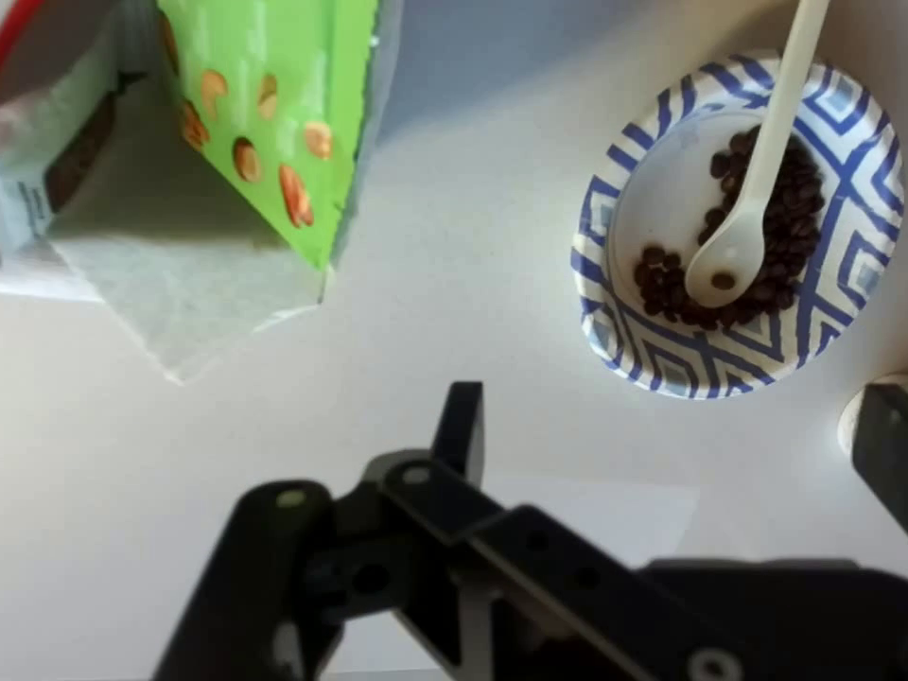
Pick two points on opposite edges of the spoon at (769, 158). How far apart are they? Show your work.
True size ≈ 12.0 cm
Opposite edges: (707, 306), (814, 55)
Apparent size = √((814 − 707)² + (306 − 55)²) = 273 px
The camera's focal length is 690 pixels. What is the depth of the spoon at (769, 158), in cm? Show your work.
Depth = focal length × true size / apparent size = 690 × 12.0 / 273 = 30.3 cm
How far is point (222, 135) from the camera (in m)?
0.171
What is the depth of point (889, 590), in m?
0.092
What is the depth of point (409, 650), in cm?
40.5
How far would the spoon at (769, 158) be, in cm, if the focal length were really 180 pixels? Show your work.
Depth = focal length × true size / apparent size = 180 × 12.0 / 273 = 7.9 cm
